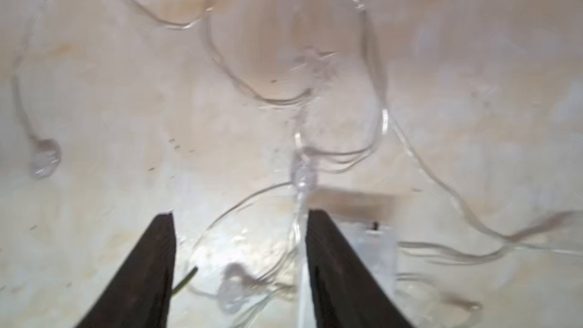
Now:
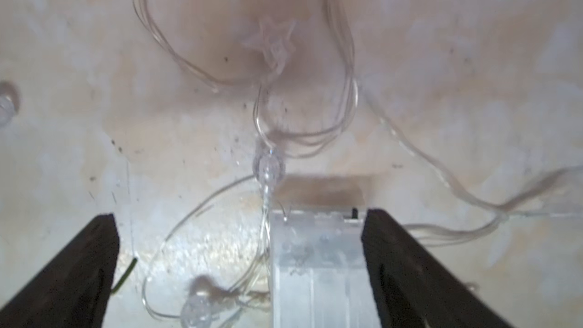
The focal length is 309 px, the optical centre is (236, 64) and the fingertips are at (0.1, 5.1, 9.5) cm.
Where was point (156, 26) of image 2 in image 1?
[216, 48]
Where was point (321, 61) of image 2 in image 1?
[356, 91]
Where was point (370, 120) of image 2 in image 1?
[395, 147]
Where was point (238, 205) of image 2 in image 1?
[273, 206]
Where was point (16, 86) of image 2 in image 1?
[95, 85]
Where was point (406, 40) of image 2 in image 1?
[433, 81]
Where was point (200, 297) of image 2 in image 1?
[234, 282]
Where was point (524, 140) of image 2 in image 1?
[535, 181]
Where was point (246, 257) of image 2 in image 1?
[276, 252]
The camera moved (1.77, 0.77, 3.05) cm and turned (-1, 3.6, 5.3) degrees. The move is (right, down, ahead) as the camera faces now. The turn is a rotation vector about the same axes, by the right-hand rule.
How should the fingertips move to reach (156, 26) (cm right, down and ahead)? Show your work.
Match in image 1: (216, 48)
Lens distortion: small
With the camera's turn undone = (216, 48) rotated by (1, -3.6, -5.3) degrees = (195, 45)
Disparity in x = 195 - 156 = 39 px
Pixels from centre = 195 - 236 = -41 px
Depth = (focal length · move right - pixels from centre · move ahead) / disparity = (309 · 1.77 - (-41) · 3.05) / 39 = (546.93 - (-125.05)) / 39 = 671.98 / 39 = 17.2 cm
Right of the camera = (x - centre x) · depth / focal length = (156 - 236) · 17.2 / 309 = -4.5 cm
Down from the camera = (y - centre y) · depth / focal length = (26 - 64) · 17.2 / 309 = -2.1 cm
Offset = (right, down, depth) - fingertips = (-4.5, -2.1, 17.2) - (0.1, 5.1, 9.5) = (-4.6, -7.2, 7.7) cm
Is that point where the fingertips would close? no
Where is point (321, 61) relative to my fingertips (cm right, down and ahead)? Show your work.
Match in image 1: (356, 91)
Lens distortion: small
With the camera's turn undone = (356, 91) rotated by (1, -3.6, -5.3) degrees = (336, 75)
Disparity in x = 336 - 321 = 15 px
Pixels from centre = 336 - 236 = 100 px
Depth = (focal length · move right - pixels from centre · move ahead) / disparity = (309 · 1.77 - 100 · 3.05) / 15 = (546.93 - 305) / 15 = 241.93 / 15 = 16.1 cm
Right of the camera = (x - centre x) · depth / focal length = (321 - 236) · 16.1 / 309 = 4.4 cm
Down from the camera = (y - centre y) · depth / focal length = (61 - 64) · 16.1 / 309 = -0.2 cm
Offset = (right, down, depth) - fingertips = (4.4, -0.2, 16.1) - (0.1, 5.1, 9.5) = (4.3, -5.3, 6.6) cm
Is that point where the fingertips would close? no
